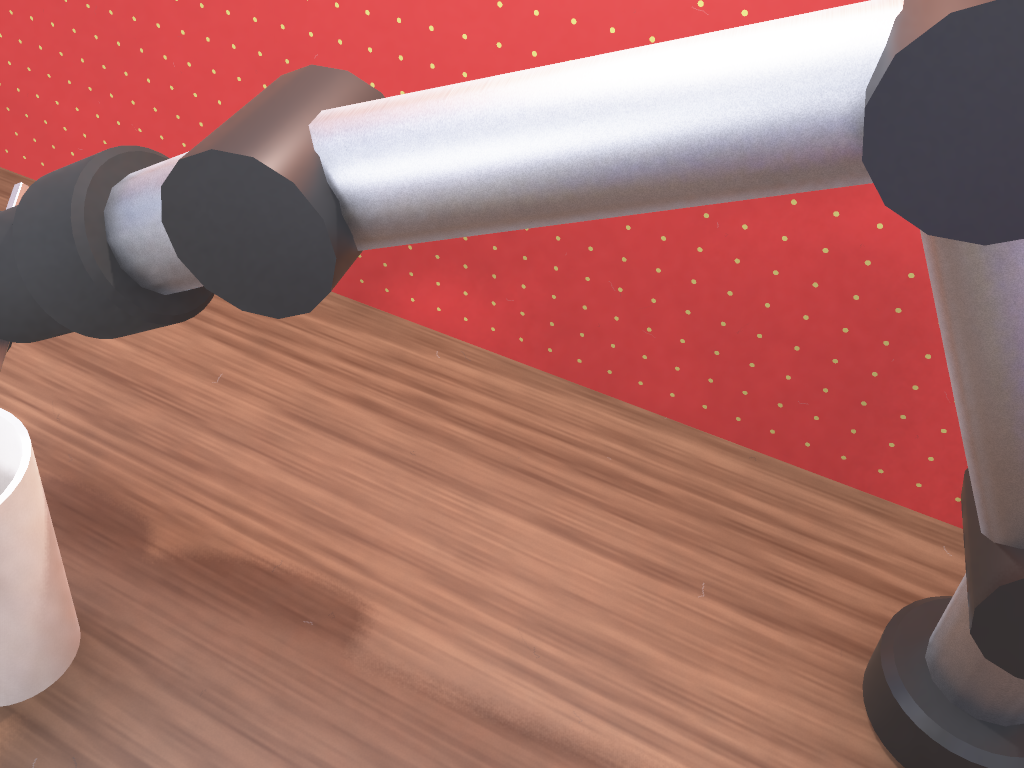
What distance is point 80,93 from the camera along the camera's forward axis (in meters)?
0.63

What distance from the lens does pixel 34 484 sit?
353 millimetres

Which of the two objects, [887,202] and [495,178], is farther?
[495,178]

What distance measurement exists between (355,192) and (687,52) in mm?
106

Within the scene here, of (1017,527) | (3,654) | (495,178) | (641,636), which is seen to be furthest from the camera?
(641,636)

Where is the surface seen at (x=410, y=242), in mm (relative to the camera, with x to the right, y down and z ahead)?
(-33, -46, 305)

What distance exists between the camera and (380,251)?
0.58 m

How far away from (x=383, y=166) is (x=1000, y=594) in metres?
0.24

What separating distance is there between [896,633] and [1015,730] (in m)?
0.05

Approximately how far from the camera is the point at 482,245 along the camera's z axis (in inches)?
21.03

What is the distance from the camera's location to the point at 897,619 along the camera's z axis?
0.40 m

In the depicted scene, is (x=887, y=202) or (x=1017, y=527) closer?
(x=887, y=202)

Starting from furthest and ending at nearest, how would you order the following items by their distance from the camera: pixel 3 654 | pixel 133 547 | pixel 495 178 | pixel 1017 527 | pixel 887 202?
1. pixel 133 547
2. pixel 3 654
3. pixel 1017 527
4. pixel 495 178
5. pixel 887 202

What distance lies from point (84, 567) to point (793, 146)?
14.74 inches

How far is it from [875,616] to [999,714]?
8.5cm

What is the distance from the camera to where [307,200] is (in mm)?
282

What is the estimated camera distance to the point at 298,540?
46.6cm

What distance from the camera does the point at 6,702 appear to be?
1.293ft

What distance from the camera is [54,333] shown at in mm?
389

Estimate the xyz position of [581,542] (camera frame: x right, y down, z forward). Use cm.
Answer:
(3.4, 7.9, 47.1)

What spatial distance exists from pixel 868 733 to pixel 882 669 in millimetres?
33

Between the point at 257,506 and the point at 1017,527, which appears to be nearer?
the point at 1017,527

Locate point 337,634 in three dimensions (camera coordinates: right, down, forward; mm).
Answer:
(-78, 113, 427)
